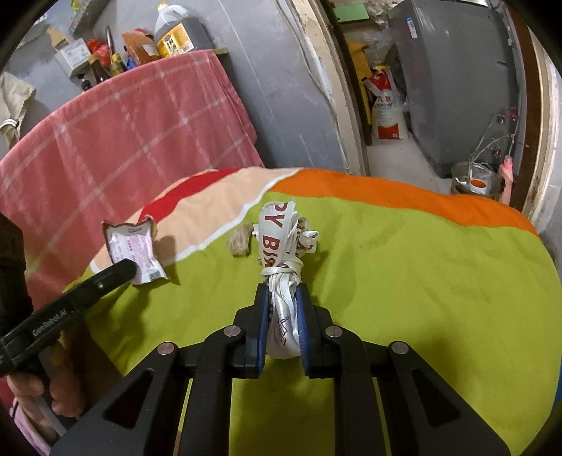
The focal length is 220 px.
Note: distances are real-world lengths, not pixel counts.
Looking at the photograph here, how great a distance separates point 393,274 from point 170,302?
171mm

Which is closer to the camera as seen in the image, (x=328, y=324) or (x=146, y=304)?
(x=328, y=324)

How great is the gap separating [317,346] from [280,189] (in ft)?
0.55

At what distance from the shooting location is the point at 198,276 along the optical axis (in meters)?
0.17

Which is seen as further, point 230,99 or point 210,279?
point 230,99

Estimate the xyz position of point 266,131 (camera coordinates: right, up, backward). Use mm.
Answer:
(-36, 290, -558)

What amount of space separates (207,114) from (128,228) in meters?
0.31

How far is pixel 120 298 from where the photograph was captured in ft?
0.52

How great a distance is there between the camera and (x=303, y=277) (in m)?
0.14

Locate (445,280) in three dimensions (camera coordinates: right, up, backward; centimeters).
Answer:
(10.9, -3.0, -10.8)

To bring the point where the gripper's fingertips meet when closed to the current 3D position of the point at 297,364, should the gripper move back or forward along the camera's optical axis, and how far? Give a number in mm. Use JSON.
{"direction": "back", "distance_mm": 22}

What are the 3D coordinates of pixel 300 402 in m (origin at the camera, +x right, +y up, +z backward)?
(0.012, -0.092, -0.091)

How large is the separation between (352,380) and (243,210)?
184 millimetres

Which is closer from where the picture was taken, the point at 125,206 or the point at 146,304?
the point at 146,304

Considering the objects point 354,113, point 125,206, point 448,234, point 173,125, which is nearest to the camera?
point 448,234

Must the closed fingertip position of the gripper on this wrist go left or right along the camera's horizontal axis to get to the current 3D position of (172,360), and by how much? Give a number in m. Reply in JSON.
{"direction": "left", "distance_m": 0.036}

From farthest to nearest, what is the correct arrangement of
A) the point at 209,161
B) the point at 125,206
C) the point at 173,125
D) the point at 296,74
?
1. the point at 296,74
2. the point at 209,161
3. the point at 173,125
4. the point at 125,206

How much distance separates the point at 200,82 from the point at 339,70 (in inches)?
12.78

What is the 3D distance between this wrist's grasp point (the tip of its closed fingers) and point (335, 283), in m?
0.04

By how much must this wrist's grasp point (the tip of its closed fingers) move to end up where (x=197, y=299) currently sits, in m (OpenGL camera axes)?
(-0.066, -0.016, -0.029)

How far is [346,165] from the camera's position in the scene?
0.57 metres

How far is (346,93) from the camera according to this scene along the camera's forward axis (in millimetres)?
440

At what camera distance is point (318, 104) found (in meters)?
0.46

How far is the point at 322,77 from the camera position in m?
0.41

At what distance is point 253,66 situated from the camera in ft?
1.38

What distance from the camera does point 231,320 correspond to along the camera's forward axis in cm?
14.0

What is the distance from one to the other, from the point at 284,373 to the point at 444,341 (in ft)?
0.31
